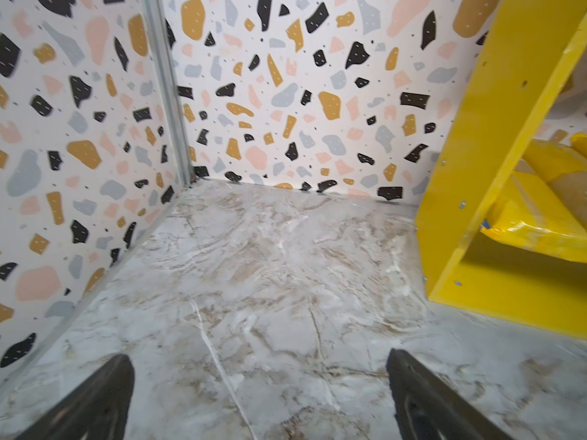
[request] In this wrist-cam shot, is the yellow spaghetti pack @ (531,223) right of the fingers?
[reply] yes
[request] The yellow spaghetti pack @ (531,223) — how far ahead of the fingertips along the approach axis? Use a full sentence.
[reply] The approach depth from the fingertips to the yellow spaghetti pack @ (531,223) is about 15.8 cm.
